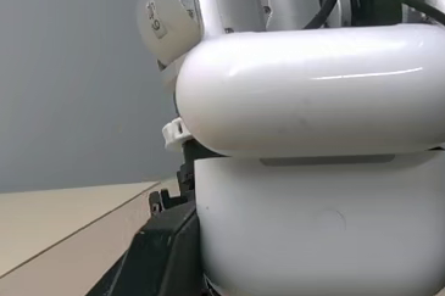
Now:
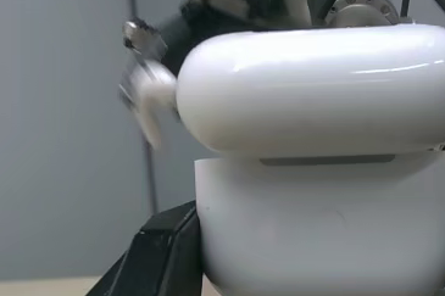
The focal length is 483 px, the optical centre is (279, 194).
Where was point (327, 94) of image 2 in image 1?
moved
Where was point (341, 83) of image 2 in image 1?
moved
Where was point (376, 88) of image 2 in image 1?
moved
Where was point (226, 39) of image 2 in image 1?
on the gripper
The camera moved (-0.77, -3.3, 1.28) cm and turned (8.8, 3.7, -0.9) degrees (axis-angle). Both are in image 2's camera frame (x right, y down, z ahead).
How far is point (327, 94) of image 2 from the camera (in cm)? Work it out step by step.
Match in image 1: it moved, so can't triangulate
Estimated depth ≈ 7.4 cm
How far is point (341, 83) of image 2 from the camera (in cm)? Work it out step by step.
Match in image 1: it moved, so can't triangulate
Estimated depth ≈ 7.3 cm
